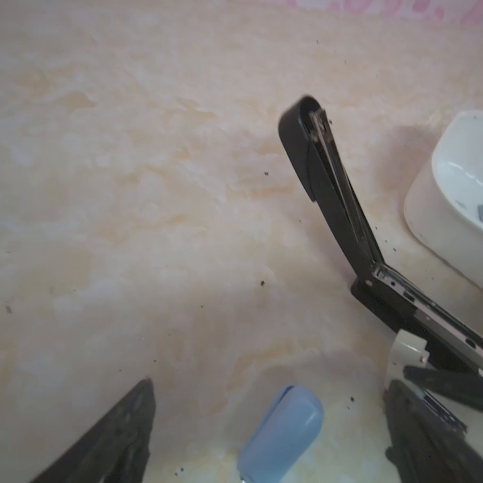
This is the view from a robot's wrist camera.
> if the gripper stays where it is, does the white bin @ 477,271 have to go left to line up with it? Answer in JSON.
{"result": true}
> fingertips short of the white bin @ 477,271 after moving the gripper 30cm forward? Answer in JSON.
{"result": false}
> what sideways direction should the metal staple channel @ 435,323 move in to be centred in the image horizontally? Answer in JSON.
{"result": "left"}
